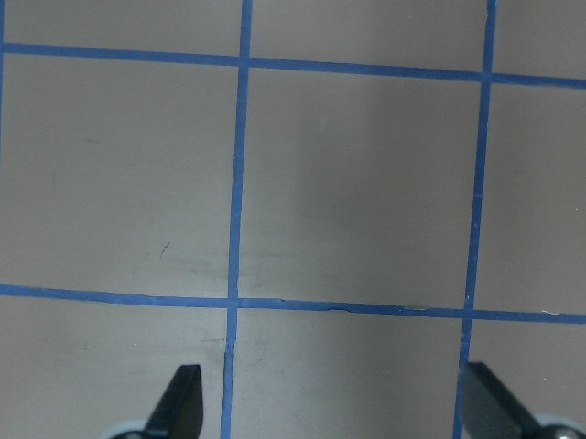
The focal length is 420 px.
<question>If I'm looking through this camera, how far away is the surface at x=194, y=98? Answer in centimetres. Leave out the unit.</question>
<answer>41.9</answer>
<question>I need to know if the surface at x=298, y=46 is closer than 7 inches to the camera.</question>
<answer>no</answer>
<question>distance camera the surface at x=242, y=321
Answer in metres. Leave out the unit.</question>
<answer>0.432</answer>
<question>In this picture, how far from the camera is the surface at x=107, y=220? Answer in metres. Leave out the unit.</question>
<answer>0.424</answer>
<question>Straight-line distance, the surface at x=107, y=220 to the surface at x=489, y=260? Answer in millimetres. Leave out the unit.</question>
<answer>389</answer>
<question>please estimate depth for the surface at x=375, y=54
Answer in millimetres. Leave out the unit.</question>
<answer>420</answer>
